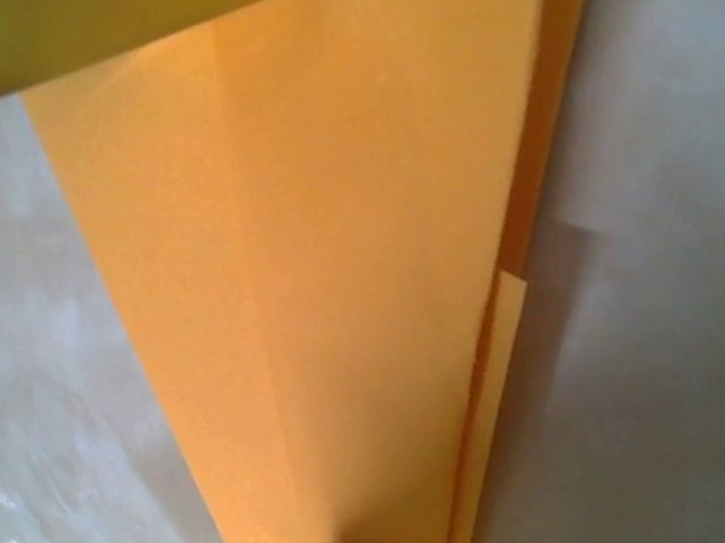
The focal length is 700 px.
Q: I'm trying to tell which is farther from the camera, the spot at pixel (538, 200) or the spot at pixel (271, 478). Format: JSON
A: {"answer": "spot at pixel (271, 478)"}
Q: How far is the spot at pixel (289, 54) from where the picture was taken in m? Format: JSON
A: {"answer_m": 0.076}
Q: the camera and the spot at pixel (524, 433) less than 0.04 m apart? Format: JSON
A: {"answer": false}
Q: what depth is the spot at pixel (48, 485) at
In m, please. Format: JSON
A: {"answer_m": 0.150}
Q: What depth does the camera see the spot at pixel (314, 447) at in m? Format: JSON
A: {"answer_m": 0.087}
